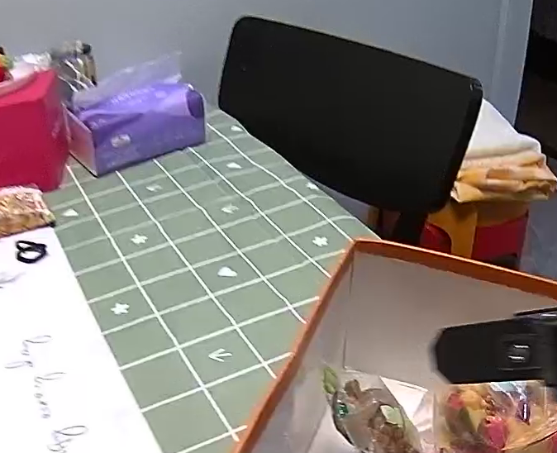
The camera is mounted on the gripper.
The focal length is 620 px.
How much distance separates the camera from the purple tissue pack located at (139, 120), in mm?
Roughly 709 mm.
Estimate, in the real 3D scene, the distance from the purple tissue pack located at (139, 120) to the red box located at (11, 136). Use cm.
Roughly 15.0 cm.
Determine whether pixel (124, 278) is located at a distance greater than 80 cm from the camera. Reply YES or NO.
NO.
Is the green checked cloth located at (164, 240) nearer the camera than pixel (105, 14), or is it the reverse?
The green checked cloth located at (164, 240).
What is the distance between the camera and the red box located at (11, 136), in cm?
Roughly 64.2 cm.
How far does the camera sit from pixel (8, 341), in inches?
Roughly 18.4 in.
